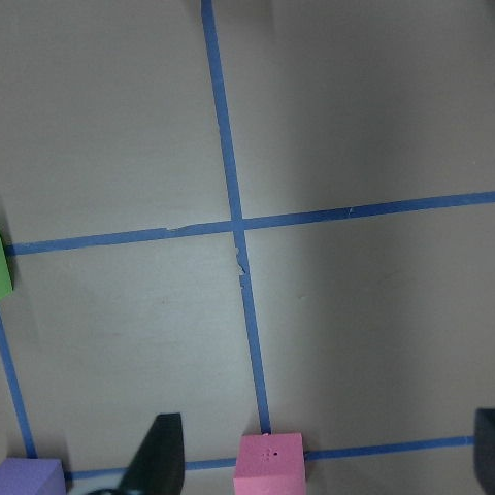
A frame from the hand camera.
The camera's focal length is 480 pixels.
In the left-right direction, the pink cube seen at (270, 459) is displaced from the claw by 2.9cm left.
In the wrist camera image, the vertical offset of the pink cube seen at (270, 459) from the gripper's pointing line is 16.9cm down.
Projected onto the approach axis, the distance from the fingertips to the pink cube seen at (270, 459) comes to 27.0cm.
